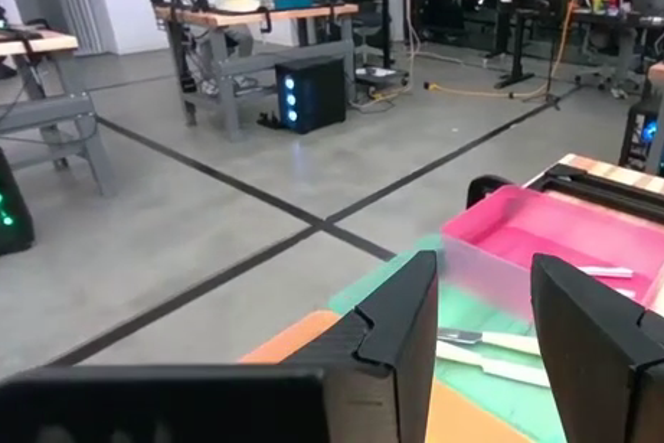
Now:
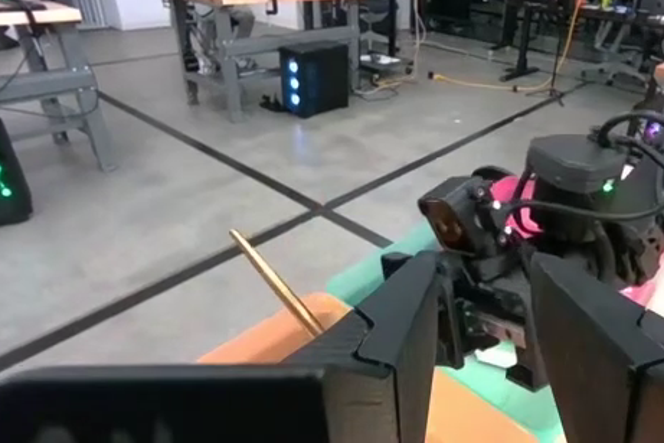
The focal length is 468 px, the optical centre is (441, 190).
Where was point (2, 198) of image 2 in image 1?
[3, 227]
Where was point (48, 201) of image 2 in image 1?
[50, 228]
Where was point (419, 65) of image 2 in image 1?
[415, 76]
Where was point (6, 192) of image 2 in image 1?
[8, 221]
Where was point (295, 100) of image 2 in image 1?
[293, 116]
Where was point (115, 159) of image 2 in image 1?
[116, 183]
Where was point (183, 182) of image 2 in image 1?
[184, 203]
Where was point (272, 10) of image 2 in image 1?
[267, 28]
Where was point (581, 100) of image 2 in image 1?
[576, 104]
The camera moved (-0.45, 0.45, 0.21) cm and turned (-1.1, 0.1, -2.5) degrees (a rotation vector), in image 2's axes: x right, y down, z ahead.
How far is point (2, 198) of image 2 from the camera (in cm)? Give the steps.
In image 1: (3, 227)
Lens distortion: small
Without the rotation = (3, 227) rotated by (1.1, -0.1, 2.5) degrees = (1, 199)
Disparity in x = 1 − 2 = -1 px, too small to triangulate
Depth by eye ≈ 192.0 cm
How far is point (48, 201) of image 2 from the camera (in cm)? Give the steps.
In image 1: (50, 228)
Lens distortion: small
Without the rotation = (50, 228) rotated by (1.1, -0.1, 2.5) degrees = (48, 202)
Disparity in y = 202 − 201 = 1 px, too small to triangulate
Depth by eye ≈ 213.8 cm
